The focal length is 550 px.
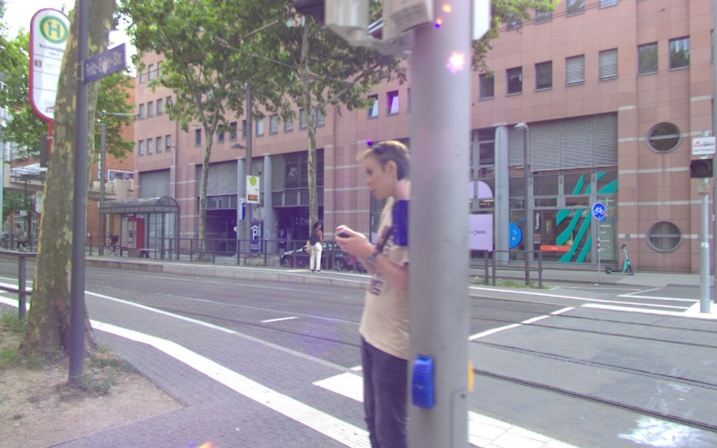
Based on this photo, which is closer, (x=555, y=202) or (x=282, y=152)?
(x=555, y=202)

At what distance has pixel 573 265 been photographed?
25827 millimetres

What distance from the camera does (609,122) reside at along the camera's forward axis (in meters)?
25.0

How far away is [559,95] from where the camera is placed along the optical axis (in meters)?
26.0

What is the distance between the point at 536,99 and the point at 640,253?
26.8ft

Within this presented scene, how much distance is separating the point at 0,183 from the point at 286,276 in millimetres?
33868

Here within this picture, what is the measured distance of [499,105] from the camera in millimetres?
27656

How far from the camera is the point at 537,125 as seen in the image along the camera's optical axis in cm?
2679

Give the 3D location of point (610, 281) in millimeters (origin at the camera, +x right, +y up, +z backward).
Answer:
(9468, -2105, -21518)

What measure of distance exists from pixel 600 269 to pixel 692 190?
5295mm

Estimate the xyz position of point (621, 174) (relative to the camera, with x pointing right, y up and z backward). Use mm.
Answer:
(11251, 2048, -24417)

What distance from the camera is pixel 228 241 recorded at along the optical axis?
143 ft

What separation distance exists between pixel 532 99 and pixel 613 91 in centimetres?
347

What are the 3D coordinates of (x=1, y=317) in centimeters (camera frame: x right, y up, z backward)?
(-518, -133, -758)

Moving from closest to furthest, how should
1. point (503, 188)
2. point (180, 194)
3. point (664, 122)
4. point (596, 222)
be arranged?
point (664, 122) → point (596, 222) → point (503, 188) → point (180, 194)

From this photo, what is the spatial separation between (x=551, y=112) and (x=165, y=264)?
18.6m

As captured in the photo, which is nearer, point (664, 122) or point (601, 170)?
point (664, 122)

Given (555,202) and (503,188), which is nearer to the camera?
(503,188)

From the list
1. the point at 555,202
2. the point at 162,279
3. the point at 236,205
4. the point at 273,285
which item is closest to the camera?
the point at 273,285

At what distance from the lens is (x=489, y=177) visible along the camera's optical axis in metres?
28.5

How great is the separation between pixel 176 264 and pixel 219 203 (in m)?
19.7

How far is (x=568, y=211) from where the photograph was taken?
26.0m

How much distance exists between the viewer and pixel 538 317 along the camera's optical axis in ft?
33.7
